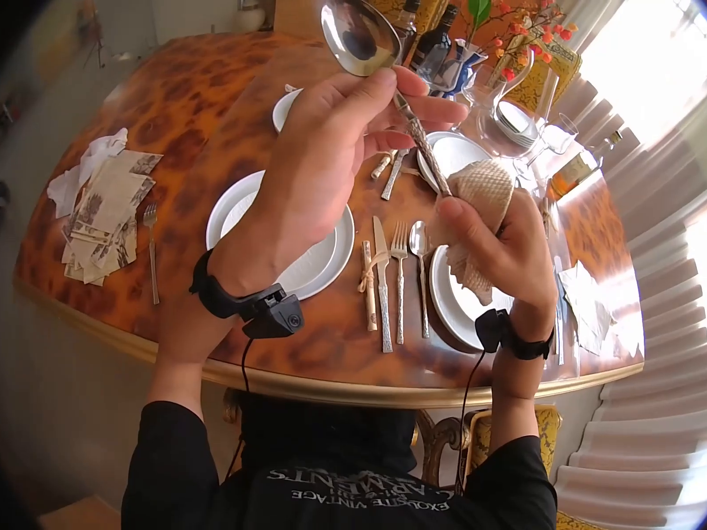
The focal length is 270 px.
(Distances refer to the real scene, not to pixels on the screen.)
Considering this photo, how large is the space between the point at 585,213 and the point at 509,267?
0.83 m

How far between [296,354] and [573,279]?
64.9 cm

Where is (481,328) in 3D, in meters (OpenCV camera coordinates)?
(0.145, 0.072, 0.279)

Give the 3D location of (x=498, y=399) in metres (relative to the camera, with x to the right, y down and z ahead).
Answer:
(0.223, 0.210, 0.343)

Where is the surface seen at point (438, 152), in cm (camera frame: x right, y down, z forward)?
(17.5, -23.5, 51.3)

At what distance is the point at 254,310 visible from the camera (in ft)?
0.70

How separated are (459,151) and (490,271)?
1.469 feet

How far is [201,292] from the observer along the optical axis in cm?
19.4

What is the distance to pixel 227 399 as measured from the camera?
571mm

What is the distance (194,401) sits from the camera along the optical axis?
0.23 metres

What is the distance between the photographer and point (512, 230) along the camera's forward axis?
169 millimetres

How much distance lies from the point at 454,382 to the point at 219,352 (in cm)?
36.9

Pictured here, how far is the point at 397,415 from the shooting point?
55.2 cm

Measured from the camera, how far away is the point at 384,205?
0.48 m

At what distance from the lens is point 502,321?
0.899 feet

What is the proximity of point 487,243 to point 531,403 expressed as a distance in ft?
0.99

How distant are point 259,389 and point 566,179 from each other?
2.957 feet

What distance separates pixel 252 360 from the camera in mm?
352
